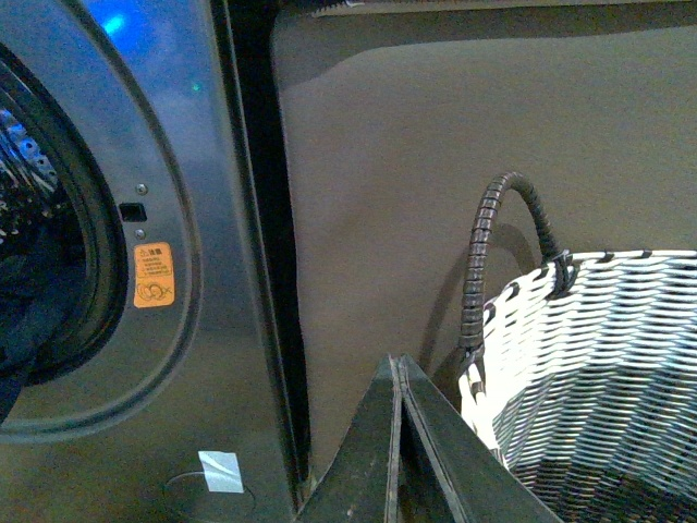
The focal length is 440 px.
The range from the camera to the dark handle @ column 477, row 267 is 22 cm.
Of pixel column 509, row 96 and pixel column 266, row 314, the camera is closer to pixel column 509, row 96.
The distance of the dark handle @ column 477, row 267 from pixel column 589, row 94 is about 16 cm.
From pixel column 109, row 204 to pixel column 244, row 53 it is 16 cm.
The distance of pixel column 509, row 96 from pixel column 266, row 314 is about 25 cm.
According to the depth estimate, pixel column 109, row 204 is 33 cm from the camera.
